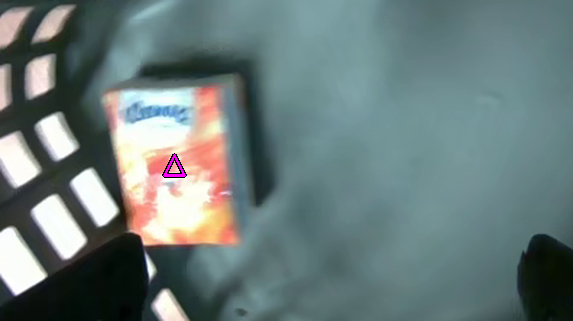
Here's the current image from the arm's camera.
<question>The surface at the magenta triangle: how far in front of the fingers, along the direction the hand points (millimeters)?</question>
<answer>94 millimetres</answer>
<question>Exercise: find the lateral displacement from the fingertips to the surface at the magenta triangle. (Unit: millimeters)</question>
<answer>left 65 millimetres</answer>
